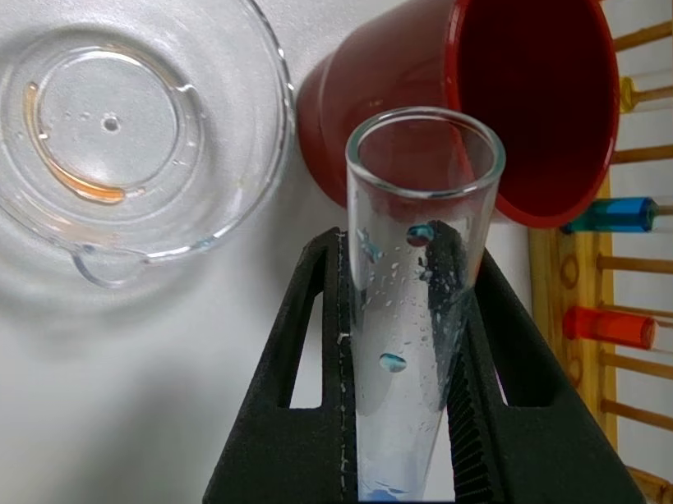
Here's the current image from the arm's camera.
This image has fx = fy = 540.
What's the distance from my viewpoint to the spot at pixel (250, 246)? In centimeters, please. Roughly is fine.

20

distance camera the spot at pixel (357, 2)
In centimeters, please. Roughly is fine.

23

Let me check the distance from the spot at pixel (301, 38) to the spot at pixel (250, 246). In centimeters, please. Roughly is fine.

8

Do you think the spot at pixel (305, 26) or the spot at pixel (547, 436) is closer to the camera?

spot at pixel (547, 436)

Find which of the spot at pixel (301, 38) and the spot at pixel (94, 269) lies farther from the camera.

spot at pixel (301, 38)

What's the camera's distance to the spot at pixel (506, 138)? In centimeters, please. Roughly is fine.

20

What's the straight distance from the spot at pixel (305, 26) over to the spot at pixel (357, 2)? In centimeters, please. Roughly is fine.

3

